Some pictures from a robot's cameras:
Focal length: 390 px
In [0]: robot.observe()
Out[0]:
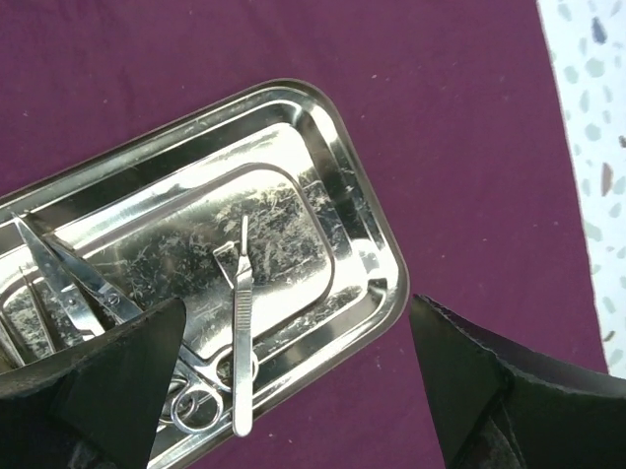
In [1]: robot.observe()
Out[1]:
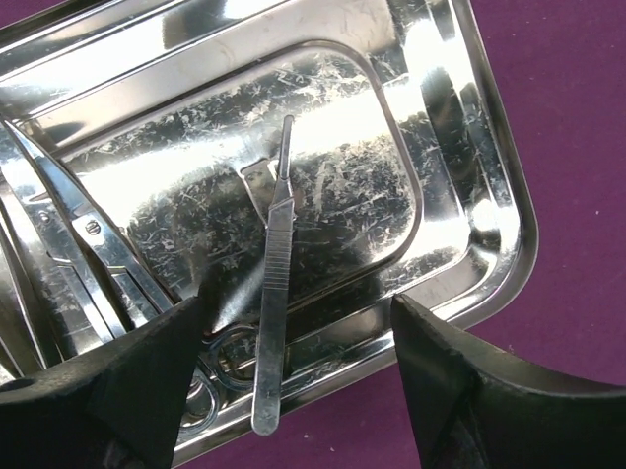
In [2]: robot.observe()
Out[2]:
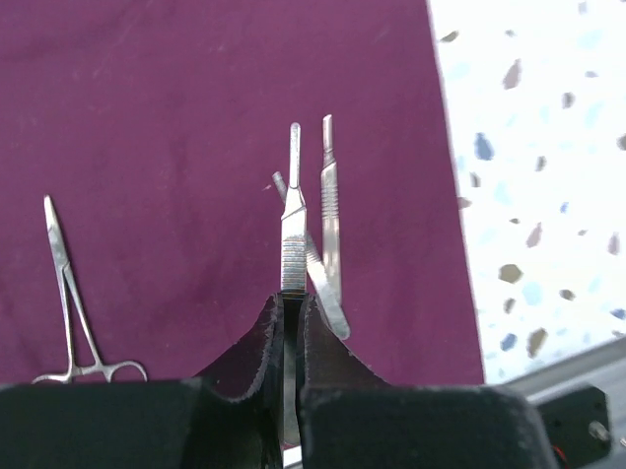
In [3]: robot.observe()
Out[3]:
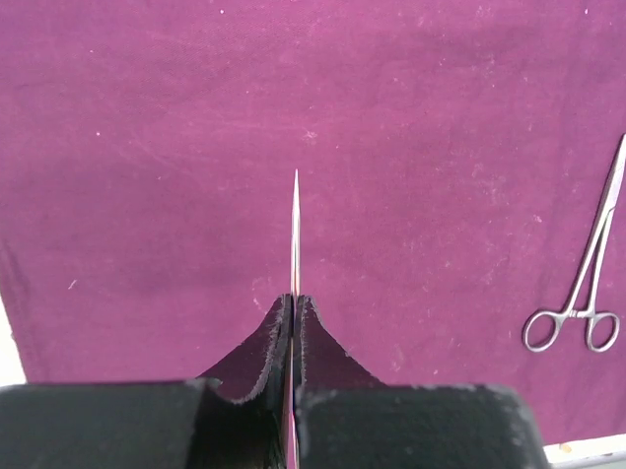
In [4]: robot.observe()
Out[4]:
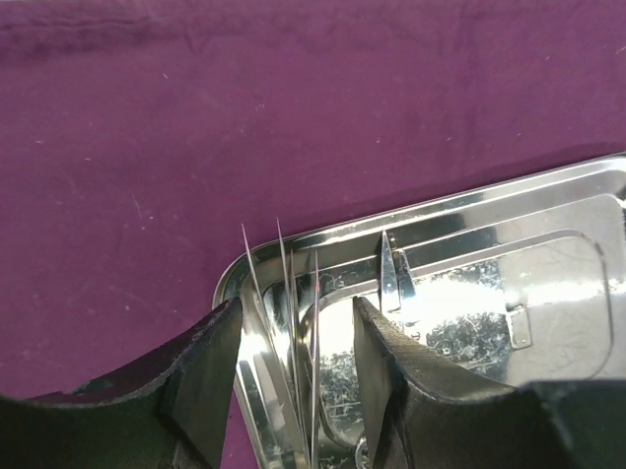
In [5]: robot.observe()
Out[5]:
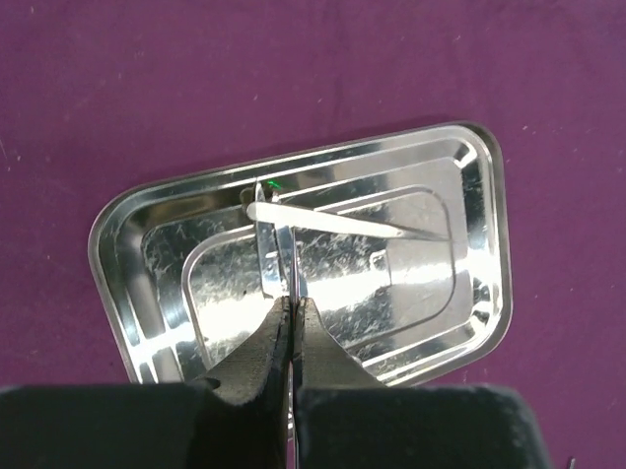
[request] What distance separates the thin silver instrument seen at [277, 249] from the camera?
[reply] 21.8 cm.
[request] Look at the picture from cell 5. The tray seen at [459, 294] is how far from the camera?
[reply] 26.4 cm.
